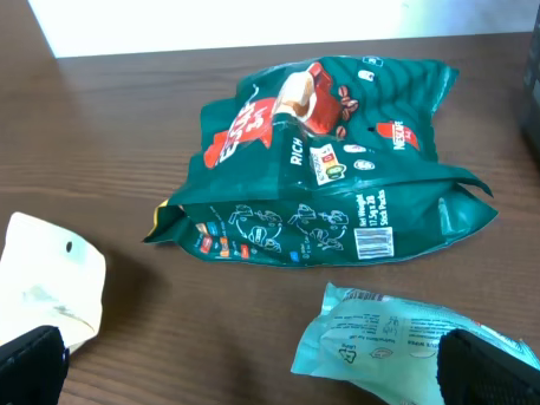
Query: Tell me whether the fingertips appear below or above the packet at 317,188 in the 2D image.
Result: Below.
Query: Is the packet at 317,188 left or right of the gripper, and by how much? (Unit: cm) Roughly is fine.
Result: 4 centimetres to the right.
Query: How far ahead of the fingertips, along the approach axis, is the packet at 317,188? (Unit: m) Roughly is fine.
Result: Roughly 0.14 metres.
